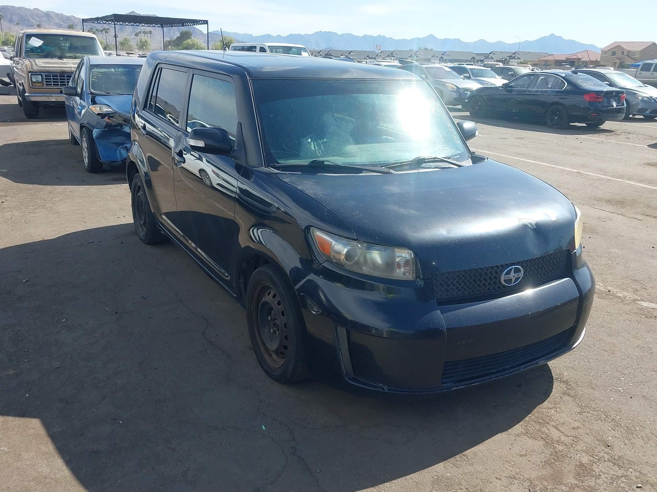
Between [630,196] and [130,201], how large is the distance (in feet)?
23.4

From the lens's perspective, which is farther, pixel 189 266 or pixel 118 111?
pixel 118 111

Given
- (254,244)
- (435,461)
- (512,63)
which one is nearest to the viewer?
(435,461)

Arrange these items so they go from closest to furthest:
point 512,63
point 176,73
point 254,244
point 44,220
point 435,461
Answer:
point 435,461, point 254,244, point 176,73, point 44,220, point 512,63

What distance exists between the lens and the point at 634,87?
19.1m

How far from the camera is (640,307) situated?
16.6ft

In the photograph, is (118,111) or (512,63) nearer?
(118,111)

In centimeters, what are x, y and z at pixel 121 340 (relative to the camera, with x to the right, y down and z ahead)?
(-151, 69, 438)

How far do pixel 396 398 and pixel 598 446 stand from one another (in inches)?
45.0

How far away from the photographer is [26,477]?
9.67 feet

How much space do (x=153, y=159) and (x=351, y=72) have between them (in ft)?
6.72

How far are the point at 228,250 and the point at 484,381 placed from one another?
1.91 m

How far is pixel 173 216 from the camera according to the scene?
17.2 feet

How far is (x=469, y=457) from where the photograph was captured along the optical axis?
3.15m

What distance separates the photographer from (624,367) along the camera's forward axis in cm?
407

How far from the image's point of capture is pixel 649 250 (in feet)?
21.4

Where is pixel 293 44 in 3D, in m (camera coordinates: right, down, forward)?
(-1.54, -8.76, 26.39)

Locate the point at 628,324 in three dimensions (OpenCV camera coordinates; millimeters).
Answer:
(2350, 619, 4730)

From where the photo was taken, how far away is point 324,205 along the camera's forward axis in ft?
11.0

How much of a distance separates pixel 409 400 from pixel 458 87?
69.2 ft

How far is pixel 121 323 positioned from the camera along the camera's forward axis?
465 centimetres

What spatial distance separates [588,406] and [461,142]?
6.99 feet

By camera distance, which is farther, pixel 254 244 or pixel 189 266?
pixel 189 266
